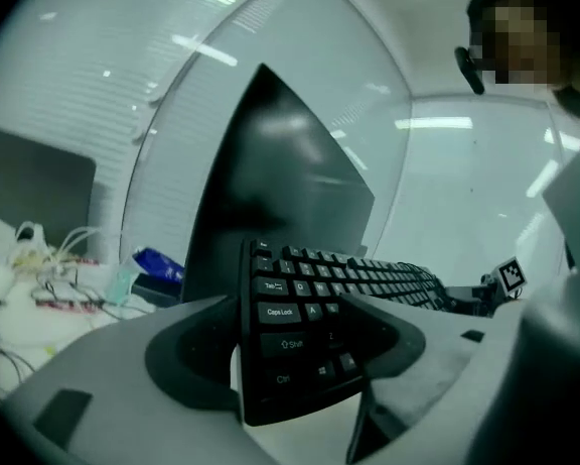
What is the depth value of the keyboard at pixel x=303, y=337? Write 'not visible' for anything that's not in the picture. 8.9cm.
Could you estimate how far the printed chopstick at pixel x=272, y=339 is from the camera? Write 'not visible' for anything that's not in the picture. not visible
